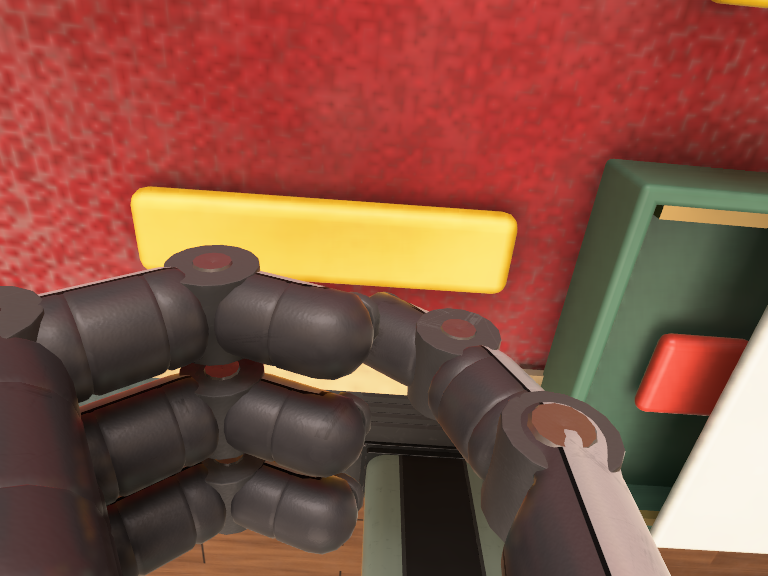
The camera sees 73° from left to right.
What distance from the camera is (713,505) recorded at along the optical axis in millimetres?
195

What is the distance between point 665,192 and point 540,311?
68 millimetres

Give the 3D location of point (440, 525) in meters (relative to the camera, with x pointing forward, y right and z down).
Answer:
(0.803, 0.088, 0.370)

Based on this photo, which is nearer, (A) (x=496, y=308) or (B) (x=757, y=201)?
(B) (x=757, y=201)

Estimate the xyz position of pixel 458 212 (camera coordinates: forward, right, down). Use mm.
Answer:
(172, 25, -25)

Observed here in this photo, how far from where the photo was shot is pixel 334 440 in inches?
3.61

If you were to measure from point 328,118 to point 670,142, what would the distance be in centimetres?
11.2

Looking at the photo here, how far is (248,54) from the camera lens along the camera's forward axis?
156mm

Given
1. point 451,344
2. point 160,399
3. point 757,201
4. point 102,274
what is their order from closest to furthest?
point 160,399, point 451,344, point 757,201, point 102,274

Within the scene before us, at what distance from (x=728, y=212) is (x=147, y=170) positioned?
0.18 meters

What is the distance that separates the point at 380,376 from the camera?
212 mm

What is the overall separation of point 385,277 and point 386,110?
0.06 metres

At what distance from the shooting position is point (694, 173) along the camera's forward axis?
16.1 cm

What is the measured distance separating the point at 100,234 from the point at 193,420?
0.12 metres

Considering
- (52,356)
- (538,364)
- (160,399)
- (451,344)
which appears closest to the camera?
(52,356)

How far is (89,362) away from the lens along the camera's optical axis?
0.07 meters

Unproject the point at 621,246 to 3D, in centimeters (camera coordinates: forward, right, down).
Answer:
(15.6, 7.2, -1.3)

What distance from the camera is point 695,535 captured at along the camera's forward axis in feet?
0.67

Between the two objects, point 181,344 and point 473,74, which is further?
point 473,74

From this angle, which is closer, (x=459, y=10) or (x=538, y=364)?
(x=459, y=10)

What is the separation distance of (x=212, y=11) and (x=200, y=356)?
114 mm

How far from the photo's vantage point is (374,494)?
2.799ft

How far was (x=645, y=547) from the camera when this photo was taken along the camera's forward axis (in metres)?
0.07
